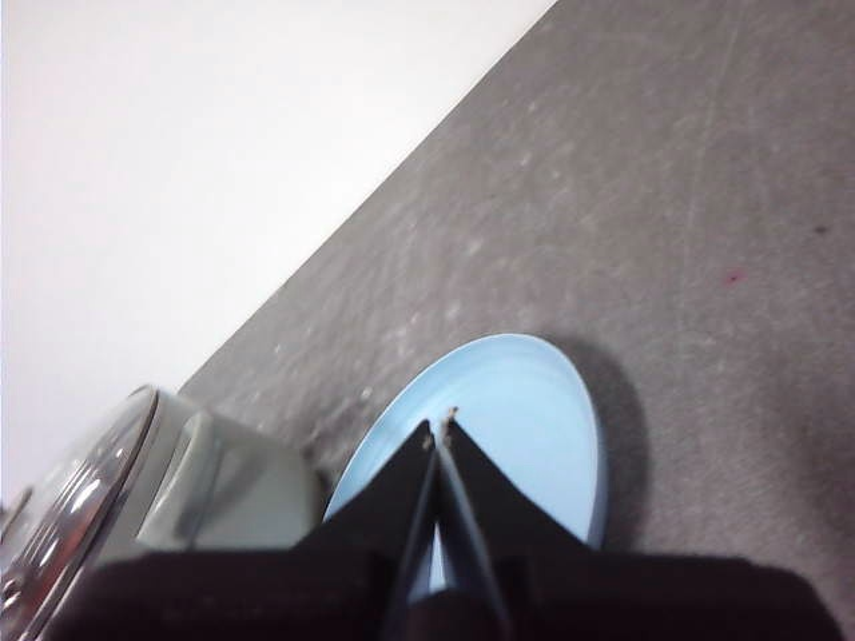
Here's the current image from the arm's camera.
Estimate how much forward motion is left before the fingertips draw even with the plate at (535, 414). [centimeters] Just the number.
15.0

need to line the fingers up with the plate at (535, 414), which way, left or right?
right

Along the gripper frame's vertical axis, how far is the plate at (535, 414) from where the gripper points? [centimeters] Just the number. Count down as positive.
8.2

